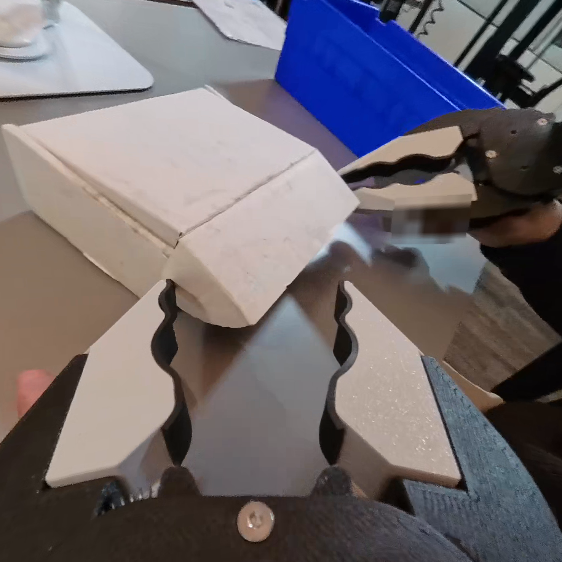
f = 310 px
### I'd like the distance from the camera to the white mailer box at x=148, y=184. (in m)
0.151 metres or so.

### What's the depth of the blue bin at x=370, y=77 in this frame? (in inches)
Roughly 15.4 inches from the viewpoint.

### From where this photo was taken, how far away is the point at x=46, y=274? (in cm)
Roughly 16.4 centimetres from the viewpoint.

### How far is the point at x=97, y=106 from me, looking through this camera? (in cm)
The depth is 27.3 centimetres.

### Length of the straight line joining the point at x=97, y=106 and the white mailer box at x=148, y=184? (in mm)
Approximately 186 millimetres.

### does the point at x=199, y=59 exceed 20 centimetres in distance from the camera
yes

